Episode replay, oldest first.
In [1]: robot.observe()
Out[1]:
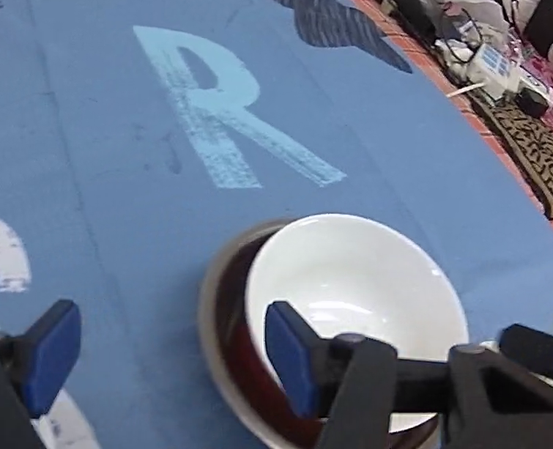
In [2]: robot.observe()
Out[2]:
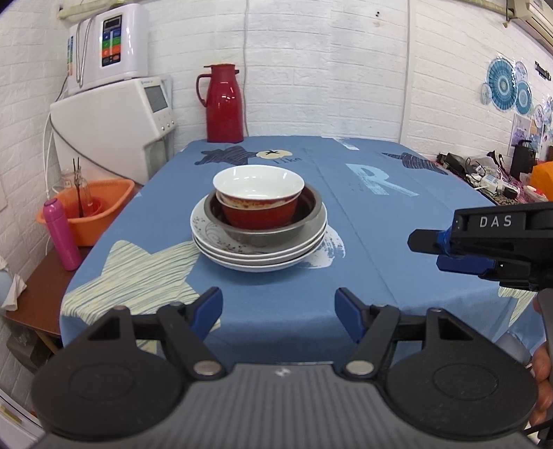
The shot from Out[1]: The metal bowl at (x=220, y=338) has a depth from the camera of 23 centimeters.
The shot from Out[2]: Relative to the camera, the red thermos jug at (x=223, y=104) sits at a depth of 83 centimeters.
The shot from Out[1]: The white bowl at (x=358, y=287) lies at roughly 29 centimeters from the camera.
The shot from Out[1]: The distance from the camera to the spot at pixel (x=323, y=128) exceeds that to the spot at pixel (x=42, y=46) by 8 centimeters.
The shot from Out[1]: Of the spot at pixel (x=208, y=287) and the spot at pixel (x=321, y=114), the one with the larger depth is the spot at pixel (x=321, y=114).
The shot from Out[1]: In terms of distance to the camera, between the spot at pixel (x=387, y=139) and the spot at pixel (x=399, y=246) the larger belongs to the spot at pixel (x=387, y=139).
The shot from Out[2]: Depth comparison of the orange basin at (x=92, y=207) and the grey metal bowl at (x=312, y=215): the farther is the orange basin.
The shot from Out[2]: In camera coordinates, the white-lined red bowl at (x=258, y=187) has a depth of 33 centimeters.
